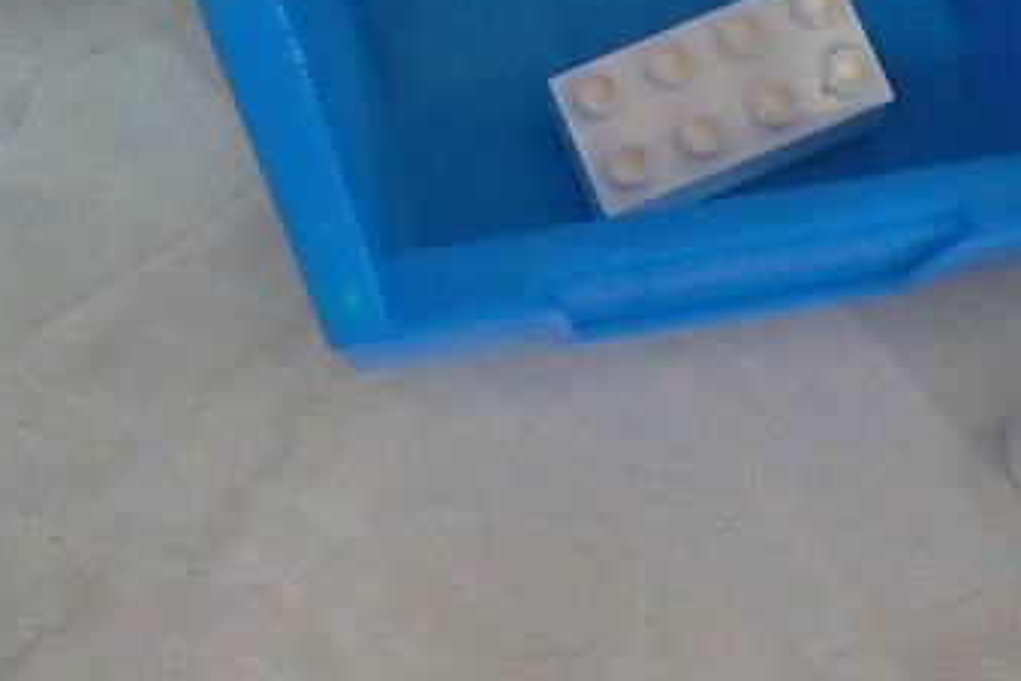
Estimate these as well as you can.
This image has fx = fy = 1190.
Q1. Let's figure out how wide the white brick is.
A1. I'd say 1.4 in.

Q2. Which one is deeper in the image, the blue tray or the white brick?
A2. The white brick lies farther out.

Q3. Estimate the true distance between the blue tray at (643, 278) and the white brick at (724, 85).
A3. 2.3 in or so.

Q4. How long does the white brick measure from end to end?
A4. About 2.5 in, I think.

